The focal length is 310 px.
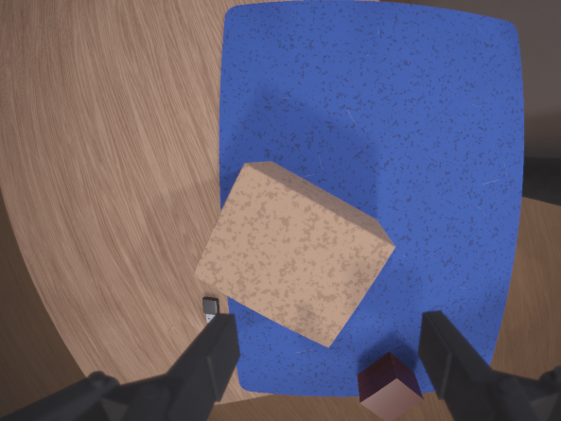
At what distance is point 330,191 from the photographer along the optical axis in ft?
0.939

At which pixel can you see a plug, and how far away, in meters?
[210,306], 0.322 meters

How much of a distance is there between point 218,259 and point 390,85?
0.212 metres

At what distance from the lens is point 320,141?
0.280 meters

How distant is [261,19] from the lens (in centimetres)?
26.9

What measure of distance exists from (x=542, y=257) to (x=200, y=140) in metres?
1.225

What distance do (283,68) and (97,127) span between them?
225 mm

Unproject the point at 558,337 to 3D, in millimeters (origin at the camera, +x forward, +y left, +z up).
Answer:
(904, -1193, -572)

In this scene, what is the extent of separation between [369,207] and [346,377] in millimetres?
196

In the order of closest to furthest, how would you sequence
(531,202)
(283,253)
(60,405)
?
(60,405) → (283,253) → (531,202)

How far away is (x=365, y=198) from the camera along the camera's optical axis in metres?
0.282

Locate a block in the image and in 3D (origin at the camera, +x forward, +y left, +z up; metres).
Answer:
(389, 388), at (0.261, -0.101, -0.176)

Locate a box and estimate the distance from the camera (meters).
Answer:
(292, 252), 0.205 meters

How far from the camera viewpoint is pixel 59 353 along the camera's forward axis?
135.7 centimetres

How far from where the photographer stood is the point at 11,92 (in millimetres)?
341

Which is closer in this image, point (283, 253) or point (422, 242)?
point (283, 253)

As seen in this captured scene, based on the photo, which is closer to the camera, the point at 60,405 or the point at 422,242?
the point at 60,405

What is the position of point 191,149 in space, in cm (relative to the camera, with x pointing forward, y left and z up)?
(30.4, 9.0, 6.1)

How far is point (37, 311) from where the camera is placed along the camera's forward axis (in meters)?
1.330

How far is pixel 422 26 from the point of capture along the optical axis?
0.244 m
